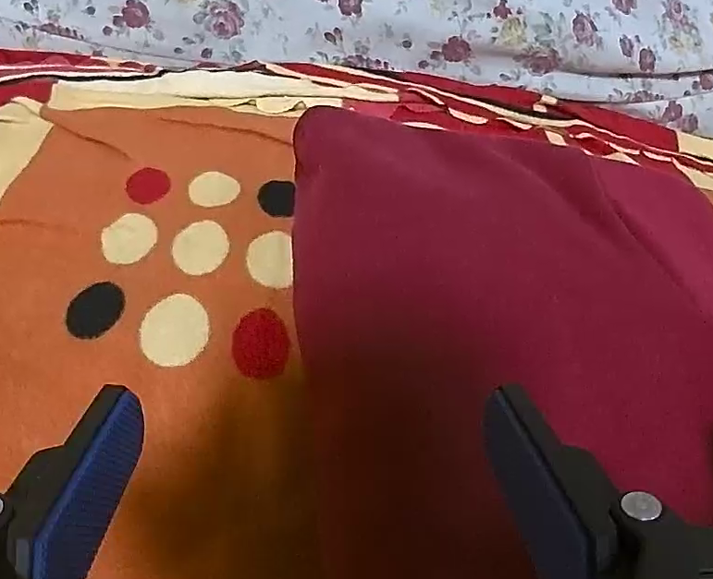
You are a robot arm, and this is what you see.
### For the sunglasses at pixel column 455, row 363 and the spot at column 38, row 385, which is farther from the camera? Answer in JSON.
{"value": null}

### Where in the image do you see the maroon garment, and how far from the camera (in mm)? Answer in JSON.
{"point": [499, 362], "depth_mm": 165}

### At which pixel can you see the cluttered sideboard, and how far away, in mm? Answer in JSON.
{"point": null, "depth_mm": null}

